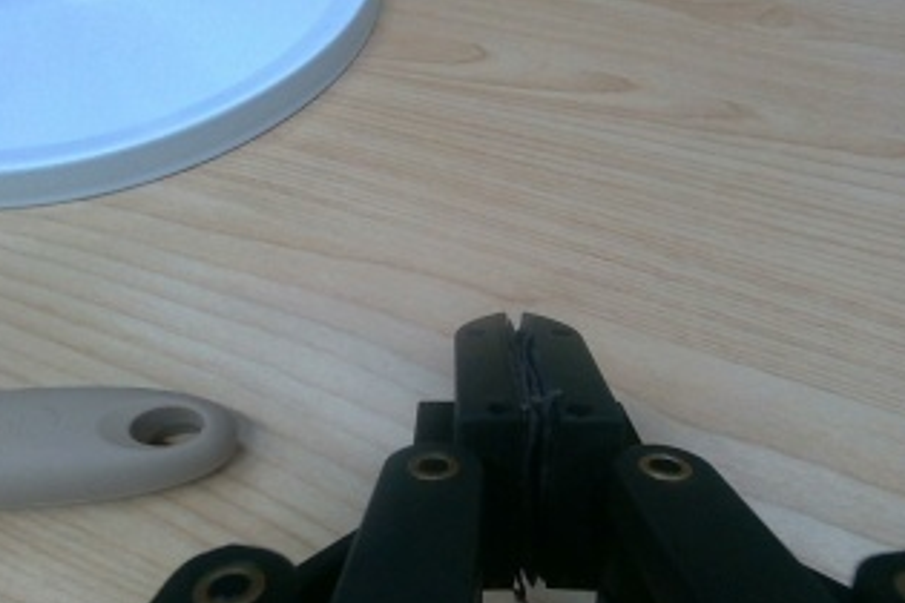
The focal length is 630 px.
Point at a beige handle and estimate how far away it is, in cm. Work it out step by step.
Location: (21, 449)
Edges: (36, 388), (40, 503)
Size in the image = sqrt((40 - 36)**2 + (503 - 388)**2) = 115 px
Physical size ~ 2.2 cm
Depth = focal length * physical size / size in the image = 630 * 2.2 / 115 = 12.1 cm
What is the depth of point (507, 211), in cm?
16.9
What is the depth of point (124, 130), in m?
0.17
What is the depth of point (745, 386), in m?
0.14
